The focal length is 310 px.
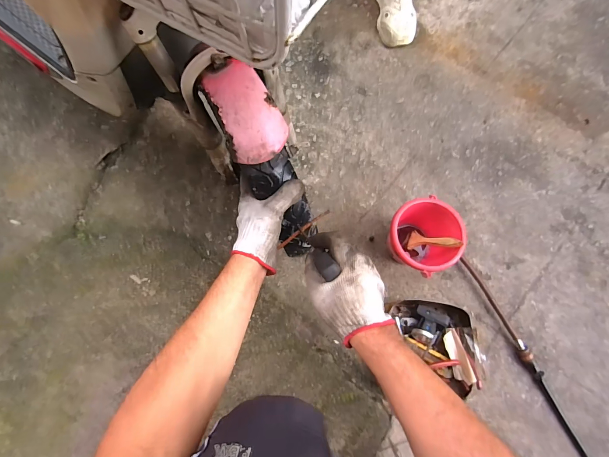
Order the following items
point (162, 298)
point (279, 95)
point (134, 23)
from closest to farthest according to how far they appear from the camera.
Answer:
point (134, 23)
point (279, 95)
point (162, 298)

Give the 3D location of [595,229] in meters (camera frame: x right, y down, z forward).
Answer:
(0.761, 0.003, 0.822)

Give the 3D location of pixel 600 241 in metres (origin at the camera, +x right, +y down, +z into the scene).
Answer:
(0.765, 0.034, 0.812)

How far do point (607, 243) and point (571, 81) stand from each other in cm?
48.6

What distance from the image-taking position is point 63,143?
83.0cm

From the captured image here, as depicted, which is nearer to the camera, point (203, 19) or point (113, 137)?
point (203, 19)

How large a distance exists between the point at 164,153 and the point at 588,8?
1393mm

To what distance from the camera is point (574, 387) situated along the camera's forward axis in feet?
2.419

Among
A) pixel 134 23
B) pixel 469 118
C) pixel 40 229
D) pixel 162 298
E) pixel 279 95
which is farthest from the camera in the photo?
pixel 469 118

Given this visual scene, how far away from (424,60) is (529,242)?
585 millimetres

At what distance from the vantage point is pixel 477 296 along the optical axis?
75.7 cm

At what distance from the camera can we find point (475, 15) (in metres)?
0.986

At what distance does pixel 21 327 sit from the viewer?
2.201 ft

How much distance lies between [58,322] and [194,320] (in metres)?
0.523

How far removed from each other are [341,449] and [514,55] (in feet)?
3.795

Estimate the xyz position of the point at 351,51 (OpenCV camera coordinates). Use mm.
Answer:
(138, -524, 931)

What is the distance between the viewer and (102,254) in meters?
0.735

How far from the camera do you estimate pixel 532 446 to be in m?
0.705

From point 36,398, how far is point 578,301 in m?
1.223

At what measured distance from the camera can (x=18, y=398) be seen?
0.621 m

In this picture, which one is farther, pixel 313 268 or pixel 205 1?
pixel 313 268

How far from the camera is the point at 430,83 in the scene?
0.900 m
